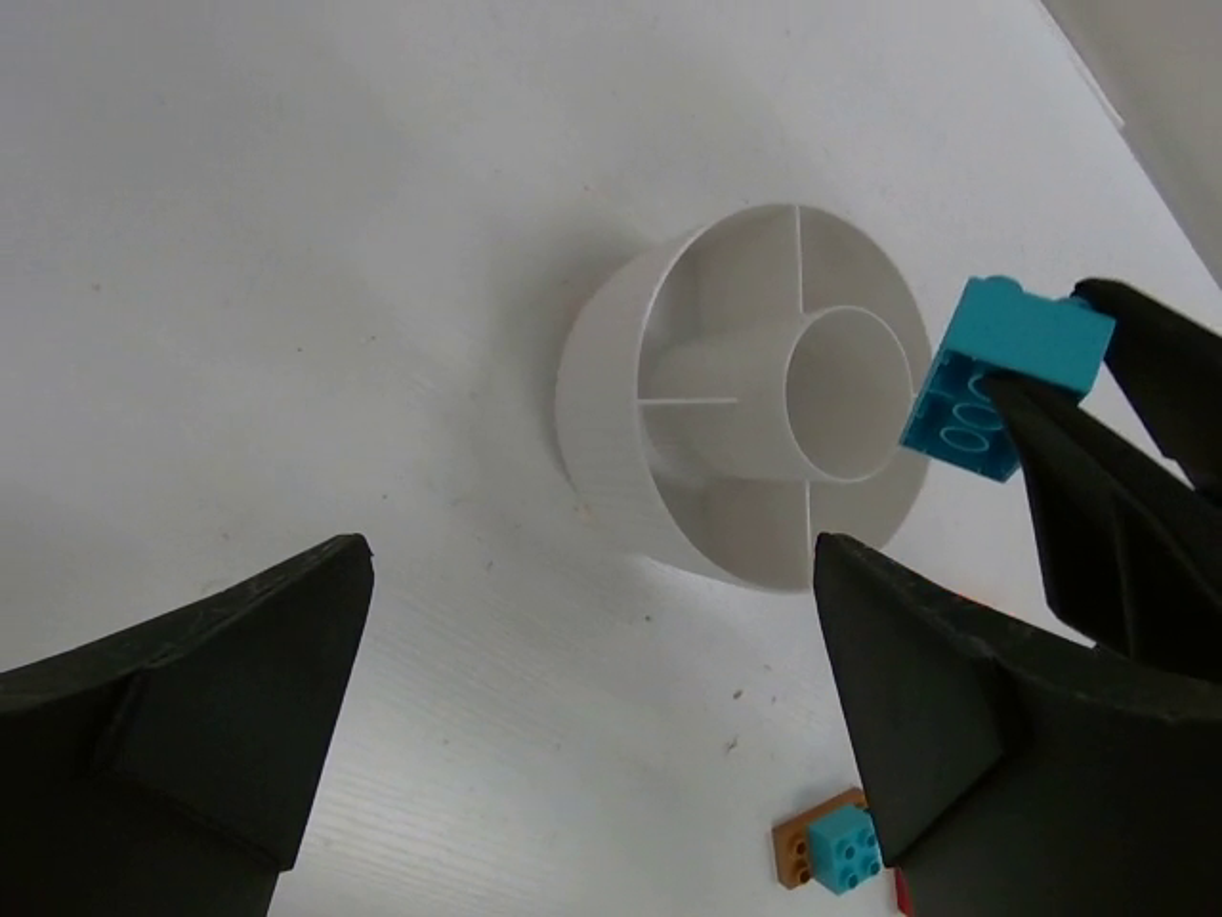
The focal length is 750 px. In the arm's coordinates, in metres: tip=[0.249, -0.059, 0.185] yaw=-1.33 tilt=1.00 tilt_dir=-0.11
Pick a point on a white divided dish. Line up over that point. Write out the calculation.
White divided dish: pixel (745, 367)
Spot straight below the gripper: (399, 517)
Error right in the picture: about 0.101 m
Error up in the picture: about 0.055 m
Picture right, in the arm's axes = (cos(yaw), sin(yaw)) = (cos(-1.33), sin(-1.33)) = (0.238, -0.971)
Picture up, in the arm's axes = (-sin(yaw), cos(yaw)) = (0.971, 0.238)
Move = error right * picture right + error up * picture up = 0.101 * (0.238, -0.971) + 0.055 * (0.971, 0.238) = (0.077, -0.085) m
Goal = tip + move = (0.249, -0.059) + (0.077, -0.085) = (0.326, -0.144) m
Length of the move = sqrt(0.077^2 + (-0.085)^2) = 0.115 m
Already lined up (within 0.02 m)? 0.115 >= 0.02, so no
